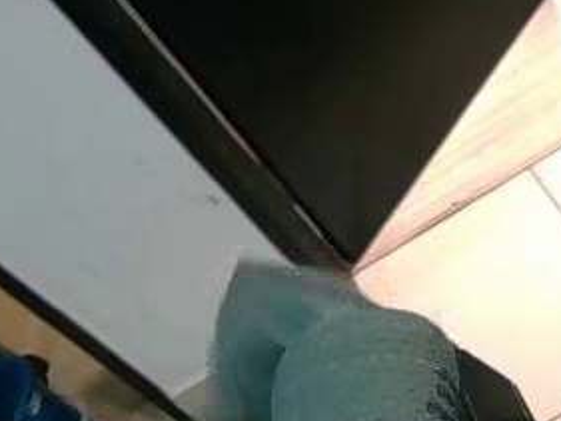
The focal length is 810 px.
Prompt: distance from camera to the point at (356, 350)? I need it in centimeters. Round it.
Response: 8

Prompt: Which object has the greater depth, the point at (32, 20) or the point at (532, 184)?
Response: point at (532, 184)

Prompt: how far is the point at (32, 20) from the point at (532, 184) in real life
I need it in centimeters. Round it.
Response: 74

Prompt: Say whether the point at (254, 146) is located less than 90 centimeters from the camera that shot this.
Response: No

Prompt: what is distance of the point at (34, 306) to the camera
I need it in centimeters. Round it.
Response: 119

